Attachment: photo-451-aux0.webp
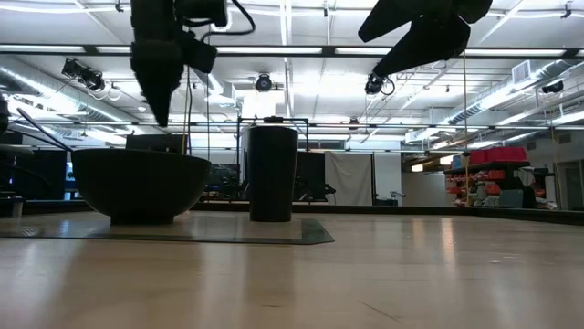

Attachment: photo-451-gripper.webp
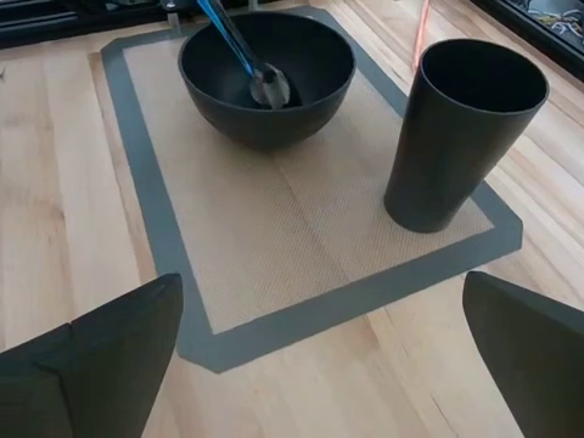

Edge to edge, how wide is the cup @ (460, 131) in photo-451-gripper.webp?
About 71 mm across.
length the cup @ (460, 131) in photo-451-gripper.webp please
Somewhere around 141 mm.
